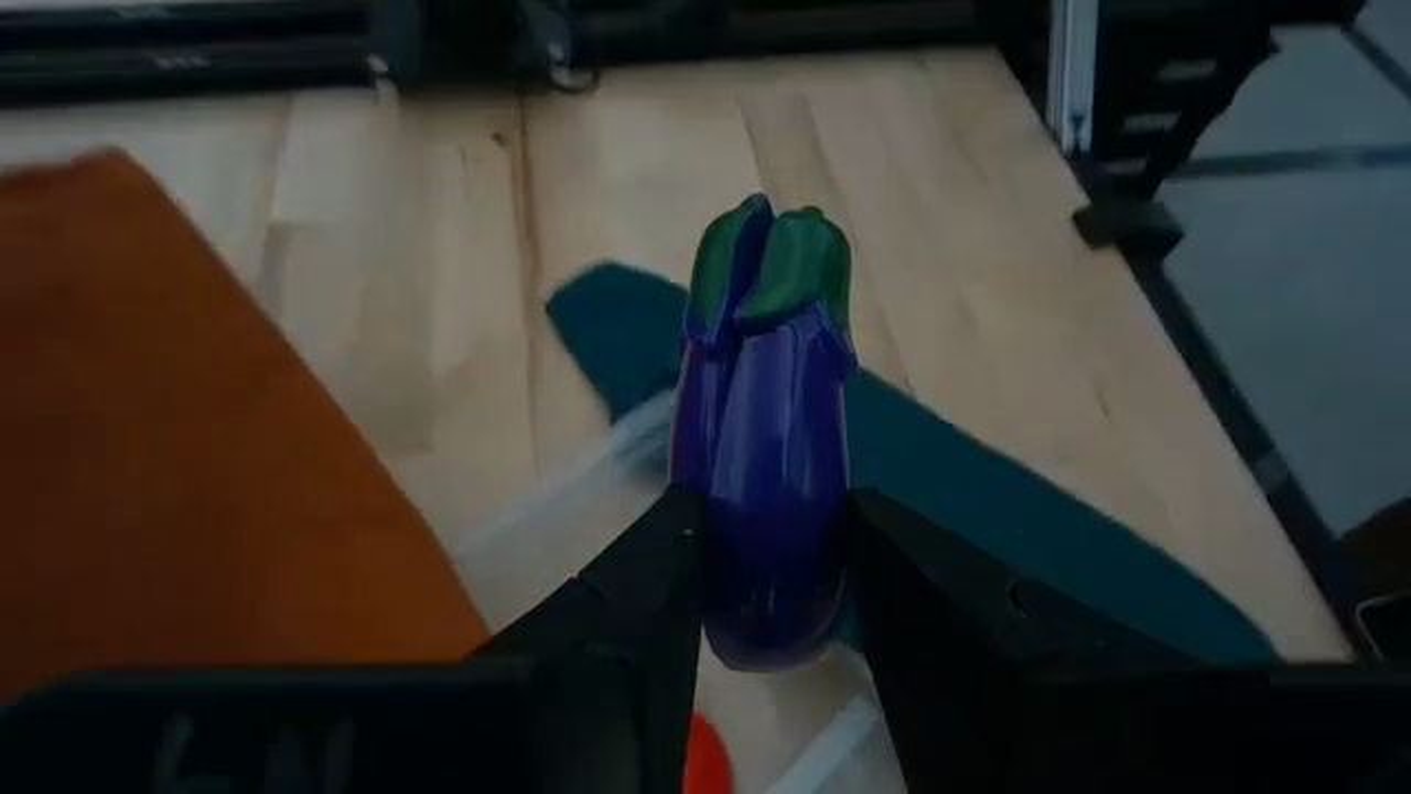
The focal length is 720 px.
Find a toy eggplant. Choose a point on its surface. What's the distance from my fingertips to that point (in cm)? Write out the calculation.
Where the fingertips would meet: pixel (776, 528), depth ≈ 11.0 cm
Toy eggplant: pixel (757, 428), depth ≈ 9.3 cm
Forward = object depth - fingertip depth = 9.3 - 11.0 = -1.7 cm
Right of the fingertips ≈ -0.4 cm
Down from the fingertips ≈ -1.6 cm
Distance = sqrt(forward^2 + right^2 + down^2) = sqrt((-1.7)^2 + (-0.4)^2 + (-1.6)^2) = 2.4 cm
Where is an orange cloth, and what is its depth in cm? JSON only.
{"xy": [217, 541], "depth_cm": 20.2}
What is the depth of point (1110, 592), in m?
0.26
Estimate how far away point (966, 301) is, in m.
0.39
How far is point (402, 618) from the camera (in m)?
0.21
